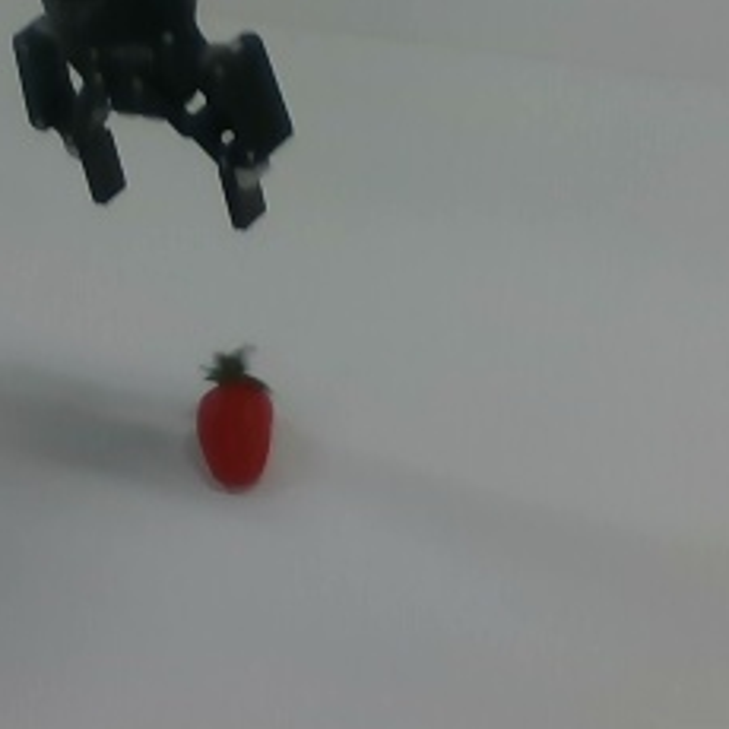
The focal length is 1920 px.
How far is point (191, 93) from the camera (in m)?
0.939
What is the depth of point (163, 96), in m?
0.927
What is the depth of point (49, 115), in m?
0.997
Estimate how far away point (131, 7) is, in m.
0.898
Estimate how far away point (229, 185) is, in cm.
93.9
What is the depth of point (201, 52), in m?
0.915
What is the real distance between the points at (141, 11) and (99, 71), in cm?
5.6
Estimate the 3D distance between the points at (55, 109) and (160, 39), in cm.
10.7
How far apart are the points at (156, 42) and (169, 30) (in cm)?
1.2
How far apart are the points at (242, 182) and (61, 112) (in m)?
0.115
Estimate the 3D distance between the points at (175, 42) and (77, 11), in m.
0.050
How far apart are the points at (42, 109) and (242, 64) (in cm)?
13.6
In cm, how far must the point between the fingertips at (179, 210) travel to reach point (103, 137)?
5.6
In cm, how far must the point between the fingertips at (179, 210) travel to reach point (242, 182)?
6.1
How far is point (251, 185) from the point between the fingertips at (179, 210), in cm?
6.2
